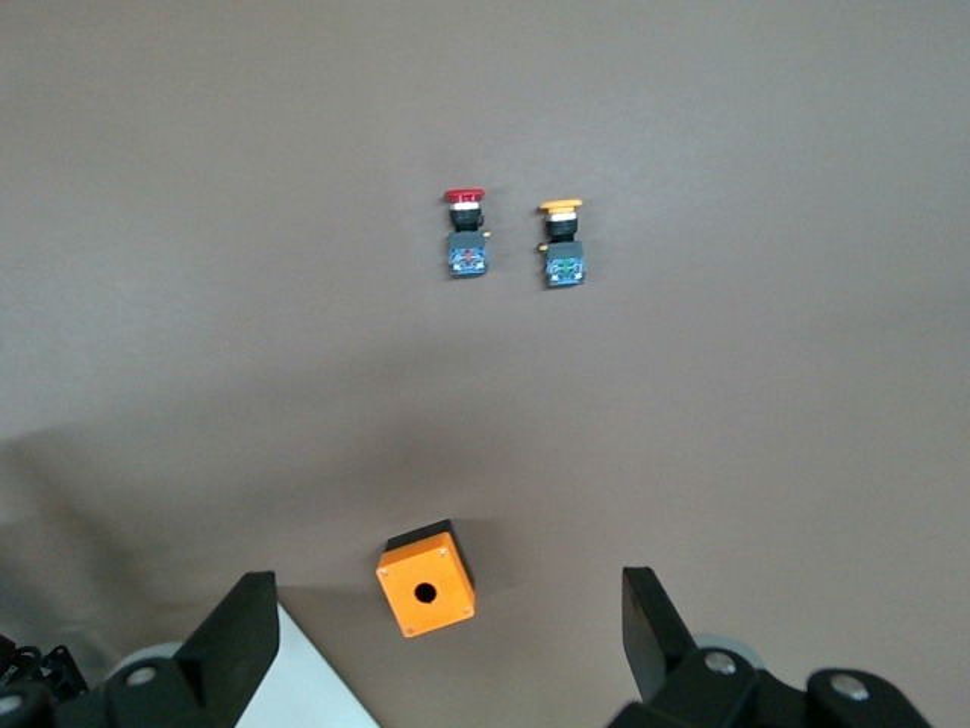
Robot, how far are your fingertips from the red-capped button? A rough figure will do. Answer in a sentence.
It measures 43 centimeters.
